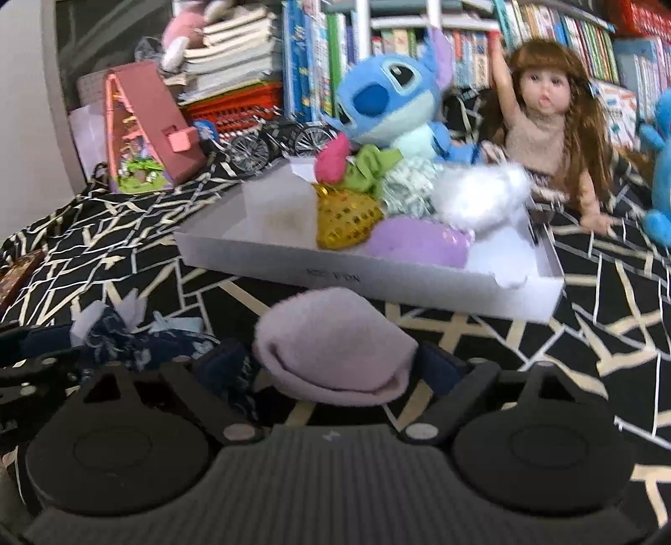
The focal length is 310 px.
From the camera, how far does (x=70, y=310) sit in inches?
8.77

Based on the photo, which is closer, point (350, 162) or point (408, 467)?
point (408, 467)

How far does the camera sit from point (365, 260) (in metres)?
0.19

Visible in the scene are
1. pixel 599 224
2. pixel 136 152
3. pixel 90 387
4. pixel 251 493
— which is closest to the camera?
pixel 251 493

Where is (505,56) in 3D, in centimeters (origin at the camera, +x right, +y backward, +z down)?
(22.1, -28.3, -26.8)

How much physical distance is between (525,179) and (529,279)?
8.6 cm

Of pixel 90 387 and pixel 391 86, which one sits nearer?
pixel 90 387

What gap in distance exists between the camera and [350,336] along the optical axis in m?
0.13

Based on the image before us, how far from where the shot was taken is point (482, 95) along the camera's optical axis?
14.38 inches

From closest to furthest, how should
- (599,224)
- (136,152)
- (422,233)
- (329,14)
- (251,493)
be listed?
(251,493) < (422,233) < (599,224) < (329,14) < (136,152)

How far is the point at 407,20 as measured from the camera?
0.36 meters

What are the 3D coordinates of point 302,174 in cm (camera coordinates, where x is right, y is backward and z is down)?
(-4.0, -41.0, -12.6)

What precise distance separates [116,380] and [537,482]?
101 millimetres

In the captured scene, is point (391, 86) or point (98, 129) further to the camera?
point (98, 129)

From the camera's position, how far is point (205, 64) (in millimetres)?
448

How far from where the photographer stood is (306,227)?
0.23m

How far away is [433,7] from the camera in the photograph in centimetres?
31.4

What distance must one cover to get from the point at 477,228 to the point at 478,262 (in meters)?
0.04

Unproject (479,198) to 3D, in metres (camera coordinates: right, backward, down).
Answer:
(0.097, -0.187, -0.045)

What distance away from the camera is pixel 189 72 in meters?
0.46

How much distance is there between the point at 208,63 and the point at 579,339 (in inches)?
25.15

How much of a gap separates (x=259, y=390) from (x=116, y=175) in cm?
55.7

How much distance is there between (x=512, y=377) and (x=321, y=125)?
462 mm
